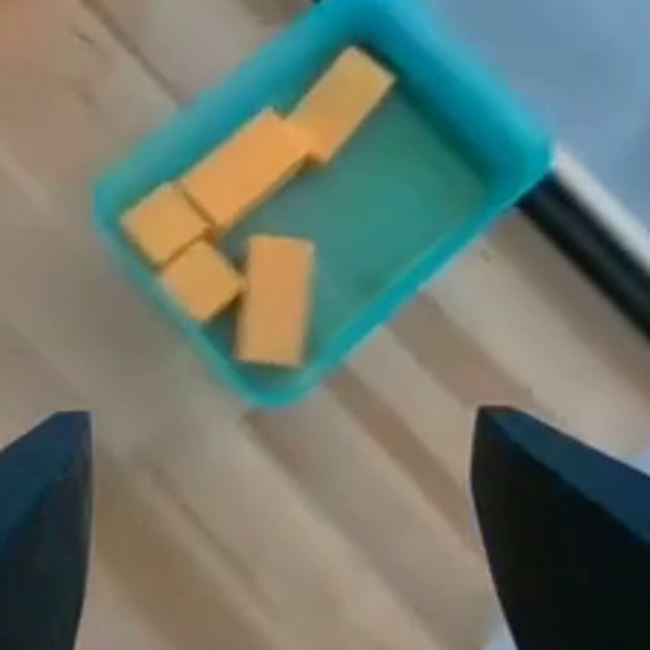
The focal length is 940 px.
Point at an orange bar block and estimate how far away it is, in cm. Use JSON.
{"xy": [260, 156], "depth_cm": 44.8}
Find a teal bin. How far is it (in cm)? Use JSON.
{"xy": [447, 156], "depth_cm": 48.6}
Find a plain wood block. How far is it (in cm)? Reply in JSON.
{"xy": [165, 225], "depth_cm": 43.7}
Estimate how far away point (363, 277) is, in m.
0.47
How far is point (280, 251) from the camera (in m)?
0.45
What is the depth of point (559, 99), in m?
1.58
